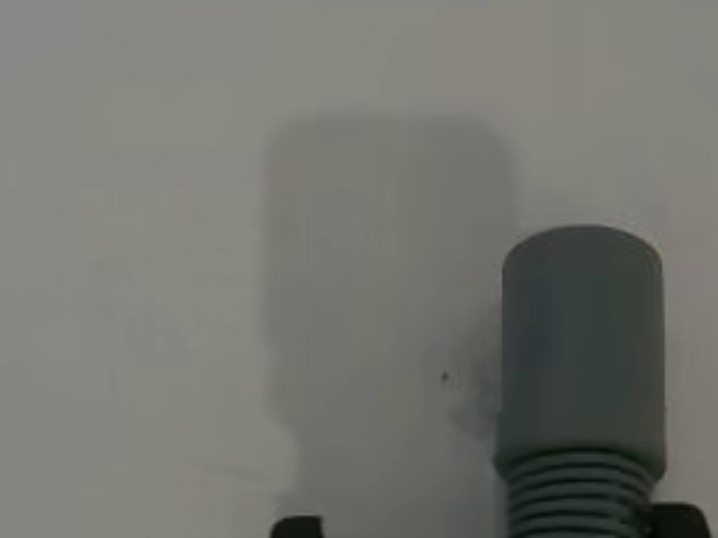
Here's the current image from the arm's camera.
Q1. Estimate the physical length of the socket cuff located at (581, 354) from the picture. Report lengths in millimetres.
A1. 36 millimetres.

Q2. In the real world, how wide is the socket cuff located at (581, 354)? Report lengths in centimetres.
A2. 2.4 centimetres.

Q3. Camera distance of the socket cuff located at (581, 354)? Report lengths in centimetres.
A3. 16.8 centimetres.

